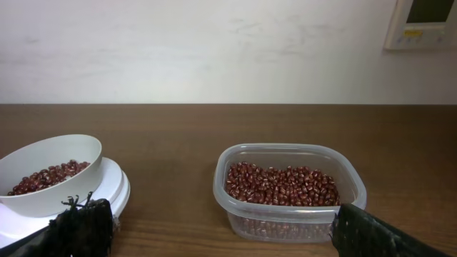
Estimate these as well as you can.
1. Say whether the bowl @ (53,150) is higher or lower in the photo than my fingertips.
Higher
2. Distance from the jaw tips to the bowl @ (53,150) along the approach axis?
208 millimetres
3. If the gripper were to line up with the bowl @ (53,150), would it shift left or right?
Left
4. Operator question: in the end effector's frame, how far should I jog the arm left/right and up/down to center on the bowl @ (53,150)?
Left: 246 millimetres; down: 93 millimetres
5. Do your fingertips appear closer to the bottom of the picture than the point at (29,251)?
No
